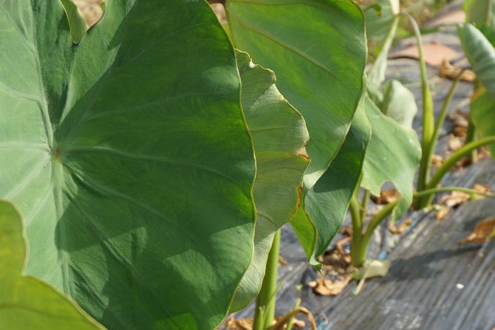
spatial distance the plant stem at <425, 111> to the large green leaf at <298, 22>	0.6m
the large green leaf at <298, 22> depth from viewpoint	1.3m
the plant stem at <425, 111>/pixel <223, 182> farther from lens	the plant stem at <425, 111>
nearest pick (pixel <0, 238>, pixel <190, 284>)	pixel <0, 238>
